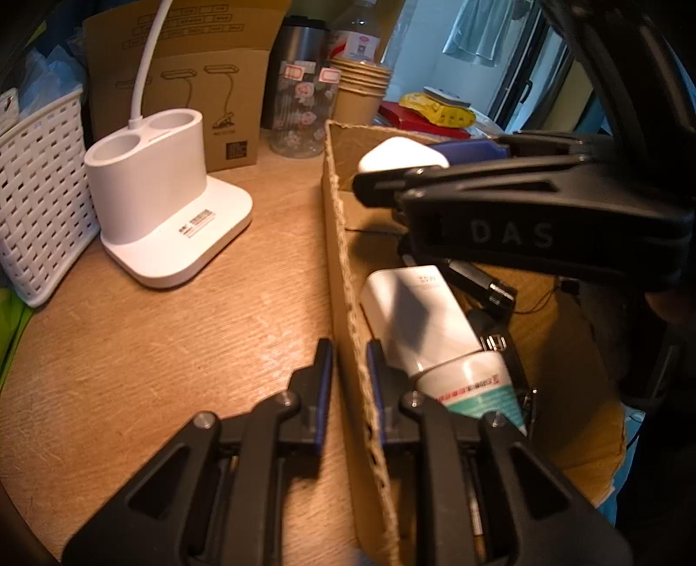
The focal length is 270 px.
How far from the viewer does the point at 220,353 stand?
120 mm

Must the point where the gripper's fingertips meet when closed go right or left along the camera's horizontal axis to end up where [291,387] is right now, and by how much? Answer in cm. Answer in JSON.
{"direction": "left", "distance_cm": 1.8}

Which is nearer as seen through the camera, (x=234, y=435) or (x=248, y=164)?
(x=234, y=435)

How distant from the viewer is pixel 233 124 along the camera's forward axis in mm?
196

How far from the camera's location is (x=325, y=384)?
8.8 cm

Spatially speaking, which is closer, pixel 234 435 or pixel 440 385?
pixel 234 435

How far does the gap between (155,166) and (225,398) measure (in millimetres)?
138

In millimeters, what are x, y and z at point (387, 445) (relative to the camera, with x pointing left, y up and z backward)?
(-11, -46, -63)

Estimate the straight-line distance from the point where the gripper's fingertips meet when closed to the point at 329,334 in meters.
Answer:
0.02

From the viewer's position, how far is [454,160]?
138 millimetres

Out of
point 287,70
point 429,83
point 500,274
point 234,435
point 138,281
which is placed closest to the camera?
point 234,435

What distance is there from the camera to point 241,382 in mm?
114

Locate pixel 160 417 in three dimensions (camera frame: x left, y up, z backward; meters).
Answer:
(0.087, -0.065, -0.090)

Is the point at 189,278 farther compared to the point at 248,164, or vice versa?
the point at 248,164

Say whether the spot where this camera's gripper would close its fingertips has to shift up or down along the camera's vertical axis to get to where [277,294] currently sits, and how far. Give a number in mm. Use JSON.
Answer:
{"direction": "up", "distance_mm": 26}

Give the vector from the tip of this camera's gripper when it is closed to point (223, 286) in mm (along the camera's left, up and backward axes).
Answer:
(72, 31, -15)

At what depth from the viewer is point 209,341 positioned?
123 mm

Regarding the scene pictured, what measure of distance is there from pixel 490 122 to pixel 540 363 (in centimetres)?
55.7

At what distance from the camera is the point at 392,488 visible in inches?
3.65

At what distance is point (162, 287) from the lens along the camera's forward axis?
12.9 cm

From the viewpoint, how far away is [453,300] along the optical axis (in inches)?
5.34

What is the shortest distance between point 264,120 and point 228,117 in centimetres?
11.6

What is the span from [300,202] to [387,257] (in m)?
0.09

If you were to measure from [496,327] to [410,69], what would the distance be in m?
2.65

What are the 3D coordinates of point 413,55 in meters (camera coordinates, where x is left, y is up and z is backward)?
(-0.608, 2.034, -1.714)

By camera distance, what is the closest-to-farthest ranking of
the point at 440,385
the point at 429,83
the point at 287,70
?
the point at 440,385 < the point at 287,70 < the point at 429,83

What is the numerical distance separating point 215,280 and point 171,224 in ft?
0.18
